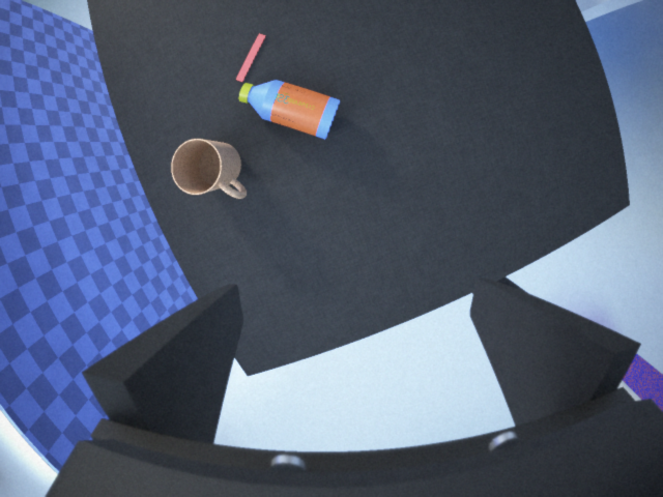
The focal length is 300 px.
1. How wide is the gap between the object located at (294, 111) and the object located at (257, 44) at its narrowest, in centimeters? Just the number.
2.6
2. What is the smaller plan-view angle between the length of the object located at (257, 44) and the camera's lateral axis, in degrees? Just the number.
66
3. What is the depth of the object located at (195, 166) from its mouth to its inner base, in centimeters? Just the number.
9.7
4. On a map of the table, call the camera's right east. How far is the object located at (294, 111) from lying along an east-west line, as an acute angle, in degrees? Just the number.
20
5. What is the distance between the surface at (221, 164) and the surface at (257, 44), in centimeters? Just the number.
22.4
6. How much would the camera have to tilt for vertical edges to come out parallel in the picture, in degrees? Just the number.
74
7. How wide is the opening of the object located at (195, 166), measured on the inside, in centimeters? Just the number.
7.2
